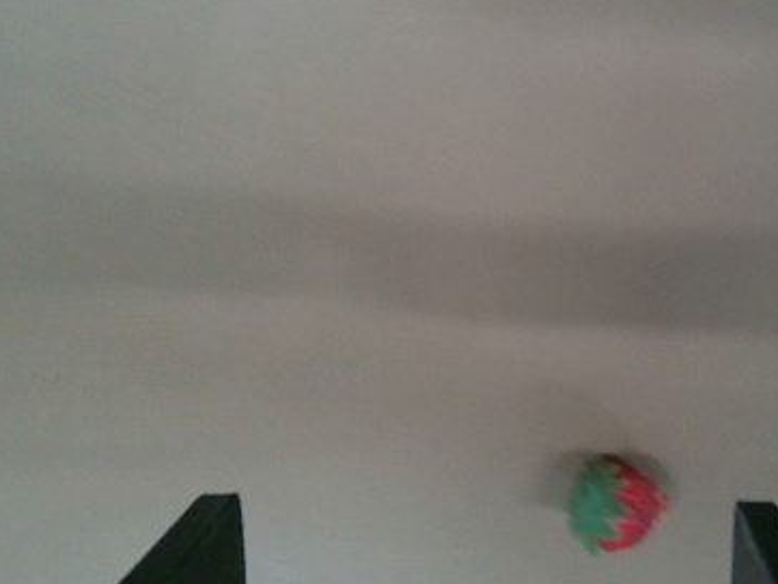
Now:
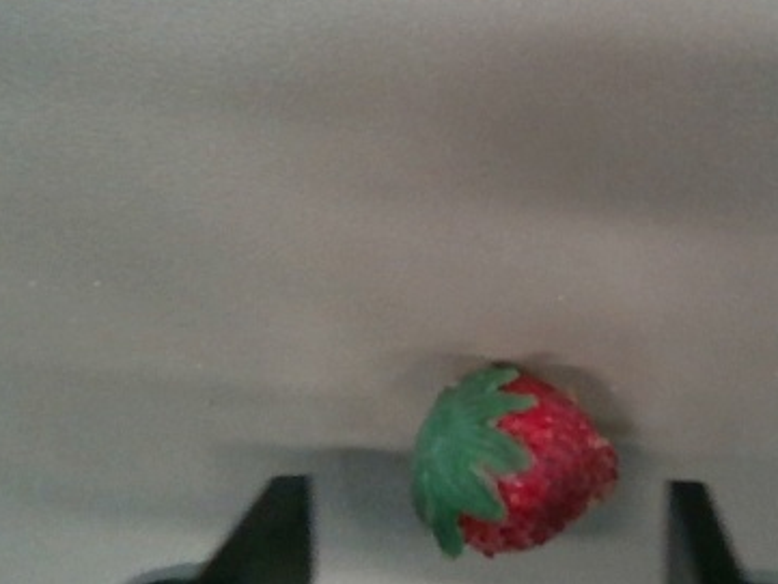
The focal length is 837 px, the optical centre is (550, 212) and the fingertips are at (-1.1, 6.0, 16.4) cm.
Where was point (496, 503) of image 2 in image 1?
[614, 532]
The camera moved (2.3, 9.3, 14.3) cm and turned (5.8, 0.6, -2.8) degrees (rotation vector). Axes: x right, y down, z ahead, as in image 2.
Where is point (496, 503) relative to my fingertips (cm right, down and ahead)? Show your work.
Match in image 1: (614, 532)
Lens distortion: small
Corrected for the turn = (614, 532) rotated by (-5.8, -0.6, 2.8) degrees = (589, 636)
Parallax in y = 636 − 503 = 133 px
Pixels from centre = 636 − 212 = 424 px
Depth = (focal length × move down − pixels from centre × move ahead) / parallax = (837 × 9.3 − 424 × 14.3) / 133 = (7784.1 − 6063.2) / 133 = 1720.9 / 133 = 12.9 cm
Right of the camera = (x − centre x) × depth / focal length = (496 − 550) × 12.9 / 837 = -0.8 cm
Down from the camera = (y − centre y) × depth / focal length = (503 − 212) × 12.9 / 837 = 4.5 cm
From the fingertips = (right, down, depth) − fingertips = (-0.8, 4.5, 12.9) − (-1.1, 6.0, 16.4) = (0.3, -1.5, -3.5) cm
Between the fingers? no
